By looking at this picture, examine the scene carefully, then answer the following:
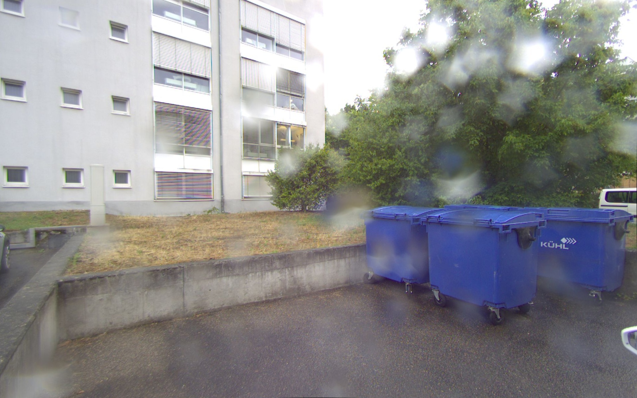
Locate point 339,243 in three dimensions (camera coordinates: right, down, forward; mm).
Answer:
(314, 707, 5646)

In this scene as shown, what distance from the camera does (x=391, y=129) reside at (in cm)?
924

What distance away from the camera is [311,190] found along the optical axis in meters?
14.5

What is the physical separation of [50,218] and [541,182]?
48.9 feet

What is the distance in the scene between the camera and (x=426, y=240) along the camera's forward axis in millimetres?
4682

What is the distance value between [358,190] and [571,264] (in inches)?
280

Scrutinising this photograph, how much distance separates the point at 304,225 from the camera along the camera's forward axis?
30.0 ft

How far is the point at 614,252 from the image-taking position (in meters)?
4.77

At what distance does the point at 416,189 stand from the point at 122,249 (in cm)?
743

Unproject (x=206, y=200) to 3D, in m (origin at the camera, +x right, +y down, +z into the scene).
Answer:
(-5.83, -0.06, 16.64)

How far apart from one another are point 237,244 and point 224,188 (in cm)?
1197

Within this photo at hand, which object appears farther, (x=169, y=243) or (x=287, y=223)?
(x=287, y=223)

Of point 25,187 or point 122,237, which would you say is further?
point 25,187

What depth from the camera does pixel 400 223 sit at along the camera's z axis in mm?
5040

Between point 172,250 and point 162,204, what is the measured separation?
11.2 m

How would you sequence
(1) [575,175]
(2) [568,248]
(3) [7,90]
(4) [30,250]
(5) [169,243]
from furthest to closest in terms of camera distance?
(3) [7,90] > (1) [575,175] > (4) [30,250] > (5) [169,243] > (2) [568,248]

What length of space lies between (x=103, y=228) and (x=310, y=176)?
27.8 feet

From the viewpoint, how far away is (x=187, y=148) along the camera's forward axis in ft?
53.1

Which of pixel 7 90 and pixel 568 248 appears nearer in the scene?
pixel 568 248

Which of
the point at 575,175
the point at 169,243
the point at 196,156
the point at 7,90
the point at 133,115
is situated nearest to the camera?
the point at 169,243

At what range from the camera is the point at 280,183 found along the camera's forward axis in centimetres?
1580

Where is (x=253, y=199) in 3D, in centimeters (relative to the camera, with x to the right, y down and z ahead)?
(-376, -8, 1836)

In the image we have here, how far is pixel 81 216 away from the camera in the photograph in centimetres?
1030
